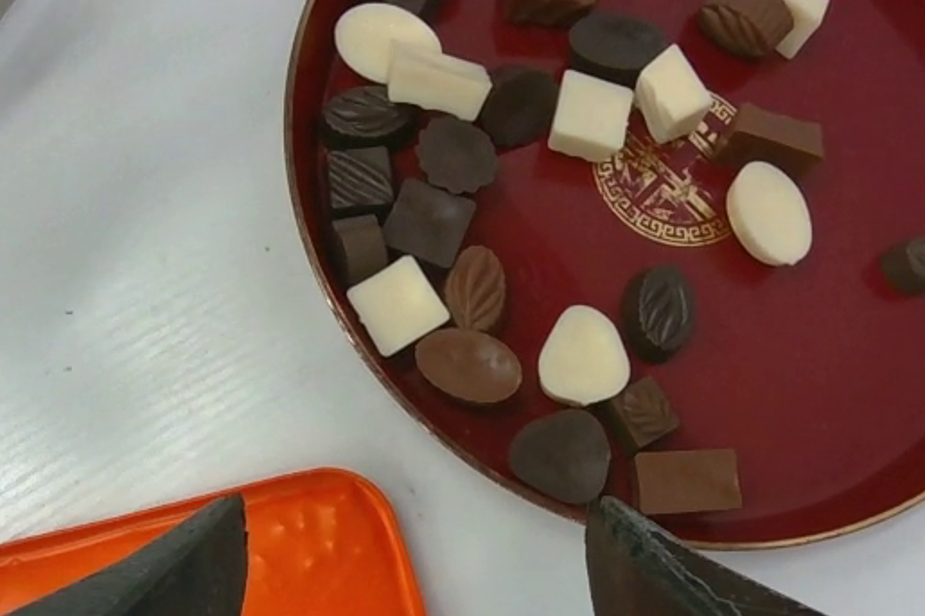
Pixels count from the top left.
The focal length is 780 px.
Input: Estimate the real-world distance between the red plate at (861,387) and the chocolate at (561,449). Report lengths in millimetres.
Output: 126
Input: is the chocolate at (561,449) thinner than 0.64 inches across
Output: no
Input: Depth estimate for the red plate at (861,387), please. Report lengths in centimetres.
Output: 29.3
